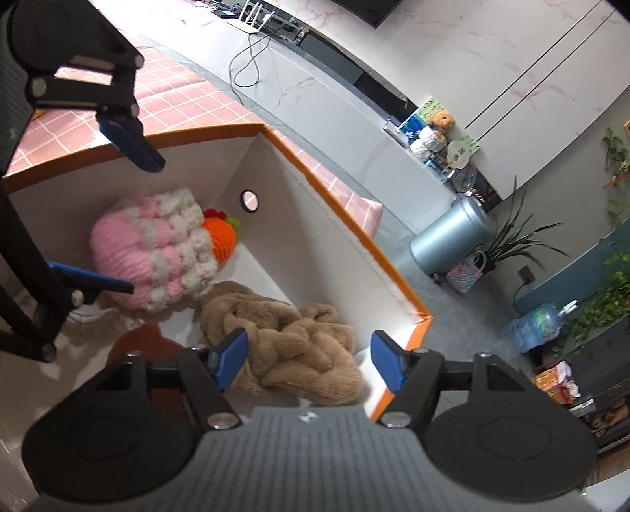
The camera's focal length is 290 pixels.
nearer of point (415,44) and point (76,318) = point (76,318)
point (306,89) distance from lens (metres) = 1.26
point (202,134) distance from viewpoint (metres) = 0.18
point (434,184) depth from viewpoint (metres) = 1.35
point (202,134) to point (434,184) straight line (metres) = 1.40
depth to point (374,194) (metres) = 1.49
